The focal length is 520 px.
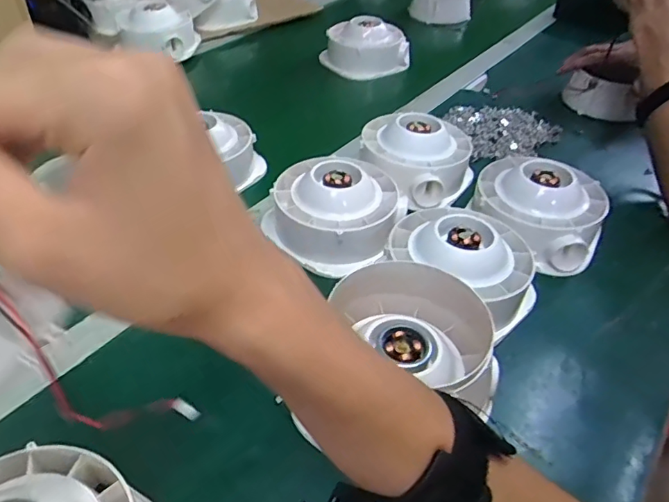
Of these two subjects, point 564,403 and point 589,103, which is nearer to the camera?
point 564,403

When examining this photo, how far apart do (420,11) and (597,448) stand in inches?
36.62

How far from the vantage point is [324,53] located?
2.986 feet

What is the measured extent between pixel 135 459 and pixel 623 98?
2.284 ft

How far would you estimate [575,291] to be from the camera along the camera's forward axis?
1.668 ft

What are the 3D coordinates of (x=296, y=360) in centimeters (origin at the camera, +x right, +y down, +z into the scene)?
(-1.4, 3.9, 18.4)

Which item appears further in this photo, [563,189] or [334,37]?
[334,37]

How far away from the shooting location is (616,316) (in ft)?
1.610

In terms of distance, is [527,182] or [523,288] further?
[527,182]

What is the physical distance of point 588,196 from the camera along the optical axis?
1.798ft

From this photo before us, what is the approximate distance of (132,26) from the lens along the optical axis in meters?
0.849

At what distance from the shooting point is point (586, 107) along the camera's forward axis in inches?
29.91

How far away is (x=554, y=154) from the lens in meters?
0.729

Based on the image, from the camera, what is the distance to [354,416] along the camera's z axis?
0.199 m

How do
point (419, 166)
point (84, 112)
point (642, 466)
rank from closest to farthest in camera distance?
point (84, 112) → point (642, 466) → point (419, 166)

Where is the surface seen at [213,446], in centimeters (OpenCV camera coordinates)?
(-8.8, 14.1, 37.1)

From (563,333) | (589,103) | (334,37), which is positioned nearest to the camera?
(563,333)

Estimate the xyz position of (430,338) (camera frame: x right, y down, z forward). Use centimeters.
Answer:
(6.9, 6.3, 37.7)

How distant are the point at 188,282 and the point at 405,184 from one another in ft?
1.490

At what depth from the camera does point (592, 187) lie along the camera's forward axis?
55.1 centimetres

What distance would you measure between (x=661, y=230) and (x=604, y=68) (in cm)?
25.0

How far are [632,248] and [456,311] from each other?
300 mm

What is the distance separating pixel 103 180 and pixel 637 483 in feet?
1.328
